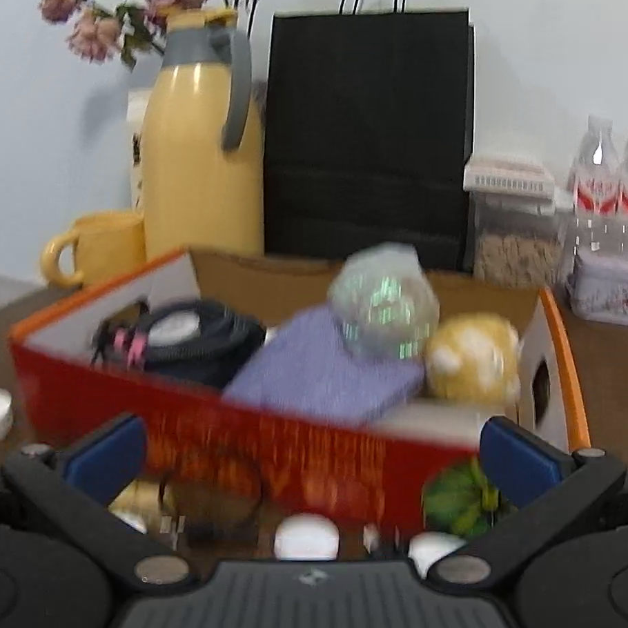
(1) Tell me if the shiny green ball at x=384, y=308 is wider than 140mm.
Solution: No.
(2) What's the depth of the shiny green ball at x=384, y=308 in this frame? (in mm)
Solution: The depth is 291mm.
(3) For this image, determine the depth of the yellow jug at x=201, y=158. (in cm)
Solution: Looks like 50.9cm.
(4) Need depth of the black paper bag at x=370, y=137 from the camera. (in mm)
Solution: That's 582mm.
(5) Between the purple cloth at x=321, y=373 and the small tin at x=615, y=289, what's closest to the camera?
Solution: The purple cloth is closest.
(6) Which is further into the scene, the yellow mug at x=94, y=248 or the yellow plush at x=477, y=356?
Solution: That's the yellow mug.
